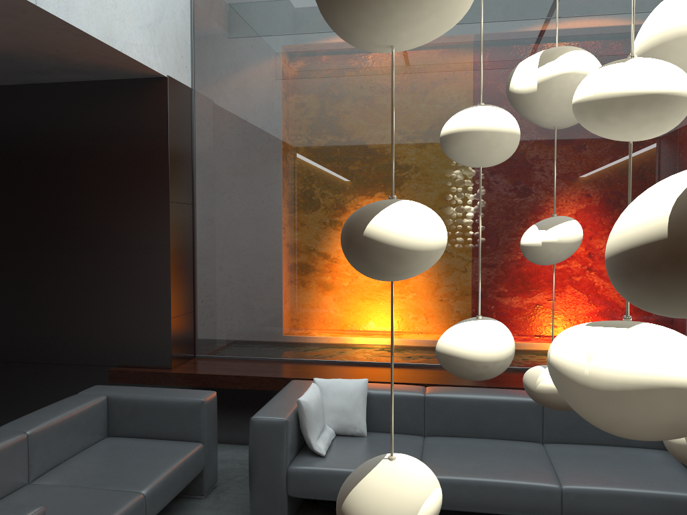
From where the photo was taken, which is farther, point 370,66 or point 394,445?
point 370,66

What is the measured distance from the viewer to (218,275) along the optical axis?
17.5 ft

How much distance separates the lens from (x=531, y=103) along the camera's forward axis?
2.34ft

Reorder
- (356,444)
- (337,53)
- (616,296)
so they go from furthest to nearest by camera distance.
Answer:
(337,53)
(616,296)
(356,444)

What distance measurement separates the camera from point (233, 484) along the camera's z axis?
4092 mm

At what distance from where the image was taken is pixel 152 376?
4855 millimetres

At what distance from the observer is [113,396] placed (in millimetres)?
3947

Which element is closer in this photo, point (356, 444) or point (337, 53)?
point (356, 444)

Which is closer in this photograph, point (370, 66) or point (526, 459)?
point (526, 459)

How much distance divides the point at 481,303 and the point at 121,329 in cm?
301

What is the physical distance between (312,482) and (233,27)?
12.6ft

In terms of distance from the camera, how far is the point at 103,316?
5019 mm

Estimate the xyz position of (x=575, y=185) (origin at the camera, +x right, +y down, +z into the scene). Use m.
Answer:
(1.86, -0.58, 4.76)

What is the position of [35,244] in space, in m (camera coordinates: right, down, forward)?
(-2.64, -0.11, 5.10)

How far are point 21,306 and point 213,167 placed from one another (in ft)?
6.74

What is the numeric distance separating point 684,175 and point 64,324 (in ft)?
18.1

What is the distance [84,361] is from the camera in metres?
5.07

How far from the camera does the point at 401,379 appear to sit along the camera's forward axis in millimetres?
4574

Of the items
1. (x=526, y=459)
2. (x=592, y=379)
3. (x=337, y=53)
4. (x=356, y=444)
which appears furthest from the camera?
(x=337, y=53)

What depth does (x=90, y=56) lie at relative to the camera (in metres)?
4.28

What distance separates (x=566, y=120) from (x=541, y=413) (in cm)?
345

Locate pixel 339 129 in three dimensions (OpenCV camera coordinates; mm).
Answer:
(-37, -1092, 5083)

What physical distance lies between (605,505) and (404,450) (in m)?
1.14
